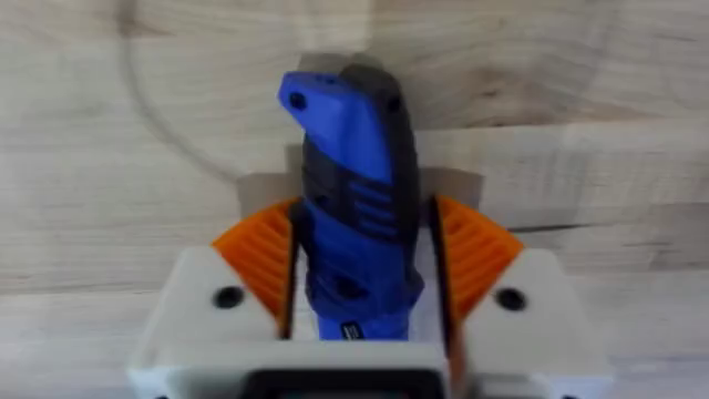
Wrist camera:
Please estimate how far the blue casing located at (355, 188) lies from point (353, 155). Give it in millimeters.
Answer: 24
90 millimetres — is the blue casing located at (355, 188) closer than that to the camera?
Answer: No.
Compared with point (260, 162), is point (507, 32) closer to the camera?
Answer: Yes.
